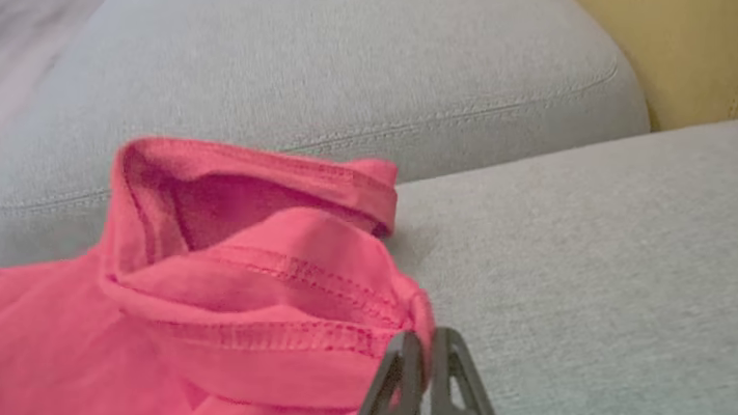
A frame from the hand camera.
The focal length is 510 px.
How far back from the lens is the surface at column 404, row 117, in centimetres? In camera coordinates, the surface at column 404, row 117 has a depth of 39.8 cm.
Okay, the surface at column 91, row 146 versus the surface at column 23, row 332: which one's closer to the camera? Comparing how far the surface at column 91, row 146 and the surface at column 23, row 332 are from the camera, the nearer is the surface at column 23, row 332.
Give me the range from the camera to the surface at column 664, row 95. Use centimetres. From the viewpoint of this photo, the surface at column 664, row 95 is 43.2 cm away.
Which of the surface at column 451, row 316 and the surface at column 229, row 126 is at the greater distance from the camera? Given the surface at column 451, row 316 and the surface at column 229, row 126, the farther one from the lens is the surface at column 229, row 126.
Work out how far the surface at column 91, row 146 is from the surface at column 229, row 126. Use centimetres. The estimated distance from the surface at column 229, row 126 to the surface at column 91, row 146 is 10.6 cm.
How far back from the lens is the surface at column 23, row 145, in centimetres? The surface at column 23, row 145 sits 44.1 cm from the camera.
Calculate the distance from the surface at column 664, row 95 to the surface at column 404, row 117. Use centimetres. The direct distance between the surface at column 664, row 95 and the surface at column 404, row 117 works out to 22.7 cm.
How far is the surface at column 451, row 316 located from the surface at column 23, row 332, in centimetres? A straight line from the surface at column 451, row 316 to the surface at column 23, row 332 would be 13.3 cm long.
